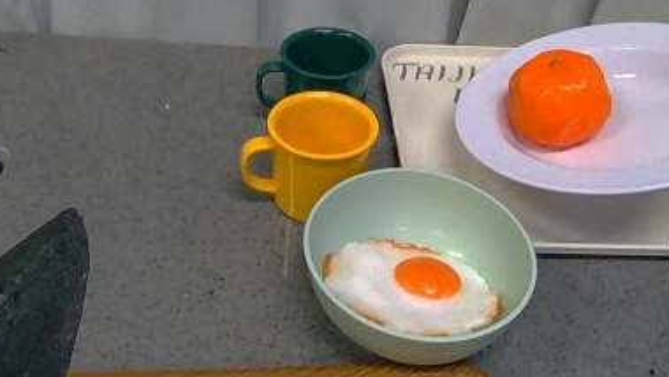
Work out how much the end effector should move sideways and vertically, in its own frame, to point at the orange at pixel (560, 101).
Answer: right by 167 millimetres, down by 177 millimetres
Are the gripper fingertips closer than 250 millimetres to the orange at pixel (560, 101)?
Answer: nope
